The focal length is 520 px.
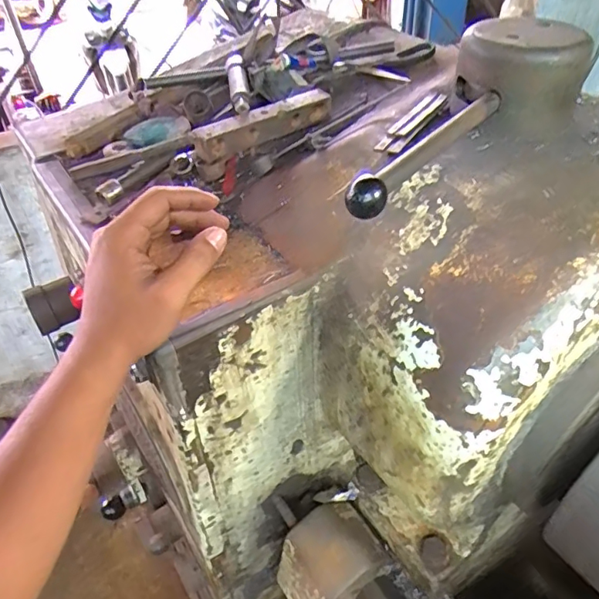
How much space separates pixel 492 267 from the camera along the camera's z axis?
14.29 inches

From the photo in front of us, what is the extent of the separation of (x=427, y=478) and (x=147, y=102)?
1.684 ft

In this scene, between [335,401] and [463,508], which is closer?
[463,508]

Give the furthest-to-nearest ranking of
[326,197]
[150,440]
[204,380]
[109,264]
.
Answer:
[150,440]
[326,197]
[204,380]
[109,264]

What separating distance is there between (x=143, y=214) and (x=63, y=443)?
0.164 metres

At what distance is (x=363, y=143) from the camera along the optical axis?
48.1 cm

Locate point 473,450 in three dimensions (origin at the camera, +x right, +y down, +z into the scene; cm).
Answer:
(12.2, 10.6, 36.7)

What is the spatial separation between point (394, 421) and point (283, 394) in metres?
0.118

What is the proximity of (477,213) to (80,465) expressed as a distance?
33.5 centimetres

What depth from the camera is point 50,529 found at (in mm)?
353

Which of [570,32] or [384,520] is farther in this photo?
[384,520]

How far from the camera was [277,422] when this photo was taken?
510 mm

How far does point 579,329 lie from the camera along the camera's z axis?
0.341 meters

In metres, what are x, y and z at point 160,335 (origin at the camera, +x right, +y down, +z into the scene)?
(-0.092, 0.024, 0.346)

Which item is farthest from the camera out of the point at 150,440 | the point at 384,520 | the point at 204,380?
the point at 384,520

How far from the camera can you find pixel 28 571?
0.347 metres

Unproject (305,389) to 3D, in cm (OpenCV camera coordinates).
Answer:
(0.6, 8.7, 50.6)

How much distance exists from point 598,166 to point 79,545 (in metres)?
1.611

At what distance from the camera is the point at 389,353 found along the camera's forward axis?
39.1cm

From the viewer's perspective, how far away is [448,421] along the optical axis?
0.360 m

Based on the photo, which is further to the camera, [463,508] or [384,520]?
[384,520]

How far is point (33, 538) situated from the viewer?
1.145ft

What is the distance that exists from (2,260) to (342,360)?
1.459 metres
